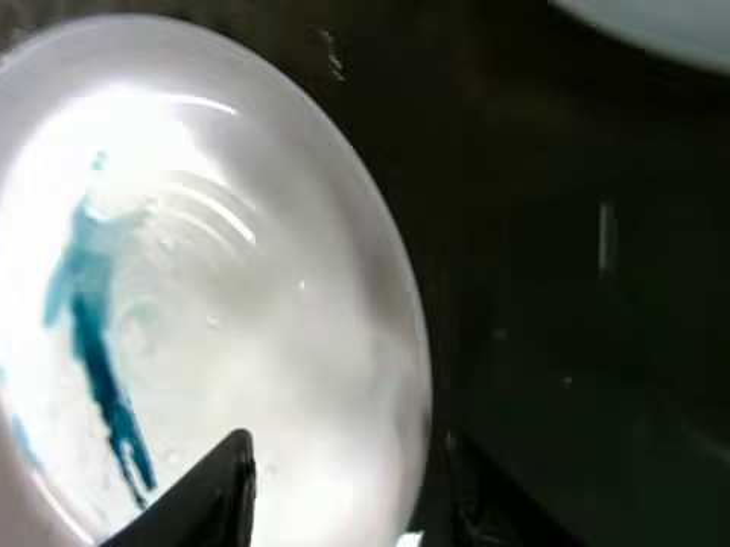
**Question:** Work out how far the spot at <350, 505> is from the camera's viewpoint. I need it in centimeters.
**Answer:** 13.3 centimeters

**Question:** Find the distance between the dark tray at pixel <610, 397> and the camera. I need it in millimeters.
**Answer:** 116 millimeters

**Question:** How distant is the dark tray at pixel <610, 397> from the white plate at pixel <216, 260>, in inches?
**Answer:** 4.2 inches

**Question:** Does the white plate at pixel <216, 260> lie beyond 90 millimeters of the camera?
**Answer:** yep

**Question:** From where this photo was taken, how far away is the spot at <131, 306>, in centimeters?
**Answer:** 15.0 centimeters

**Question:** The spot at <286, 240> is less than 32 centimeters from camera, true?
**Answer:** yep

